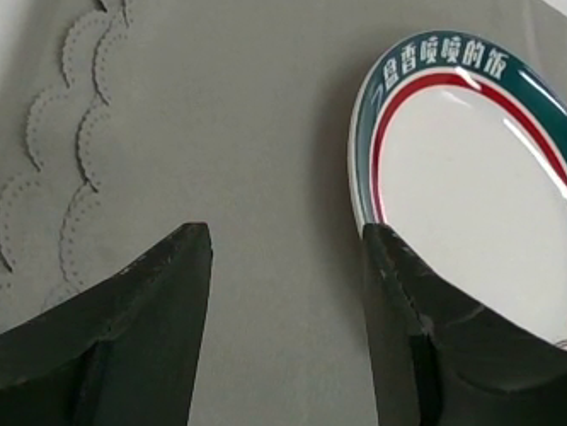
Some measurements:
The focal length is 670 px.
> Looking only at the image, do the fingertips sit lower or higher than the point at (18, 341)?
higher
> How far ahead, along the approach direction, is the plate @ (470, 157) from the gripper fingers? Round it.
15 centimetres
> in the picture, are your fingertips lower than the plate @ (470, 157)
yes
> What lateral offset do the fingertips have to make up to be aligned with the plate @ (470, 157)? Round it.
right by 9 centimetres
